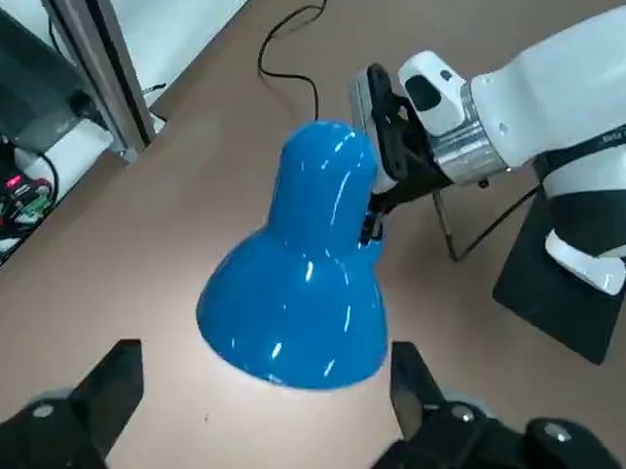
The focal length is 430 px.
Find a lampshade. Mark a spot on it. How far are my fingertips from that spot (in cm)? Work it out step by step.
Where the fingertips would meet: at (269, 348), depth: about 15.6 cm
Lampshade: at (291, 308), depth: about 21.3 cm
Ahead = object depth - fingertip depth = 21.3 - 15.6 = 5.7 cm
Right of the fingertips: about 0.8 cm
Down from the fingertips: about -0.1 cm
Straight-line distance = sqrt(ahead^2 + right^2 + down^2) = sqrt(5.7^2 + 0.8^2 + (-0.1)^2) = 5.8 cm
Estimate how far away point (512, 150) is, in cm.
35.0
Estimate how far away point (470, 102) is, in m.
0.356
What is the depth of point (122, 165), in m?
0.560
